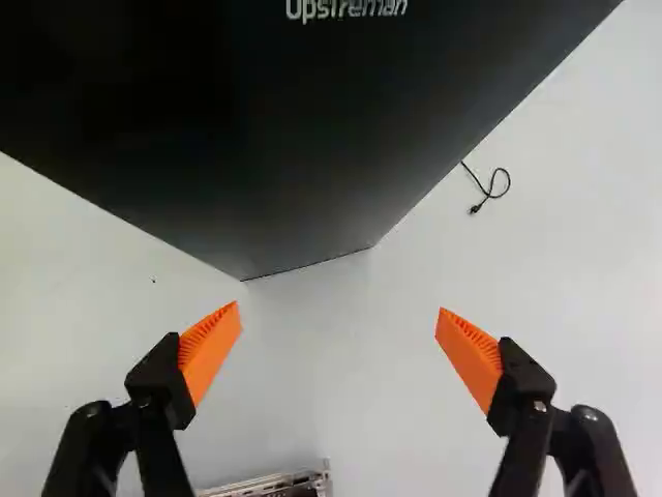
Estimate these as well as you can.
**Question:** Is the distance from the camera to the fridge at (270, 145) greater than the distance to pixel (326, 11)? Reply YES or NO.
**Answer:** YES.

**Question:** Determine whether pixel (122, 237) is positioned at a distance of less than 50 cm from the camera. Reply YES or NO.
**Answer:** NO.

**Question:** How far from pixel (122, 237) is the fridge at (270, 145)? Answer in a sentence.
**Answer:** In the real scene, the fridge at (270, 145) and pixel (122, 237) are separated by 797 mm, point to point.

